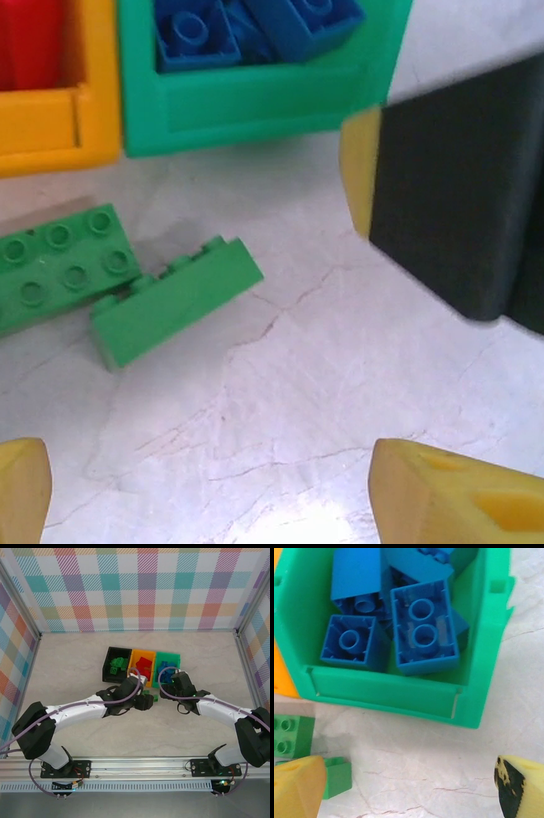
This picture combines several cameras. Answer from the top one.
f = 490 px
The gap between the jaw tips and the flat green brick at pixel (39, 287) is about 102 millimetres.
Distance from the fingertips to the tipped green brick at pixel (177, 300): 86 millimetres.
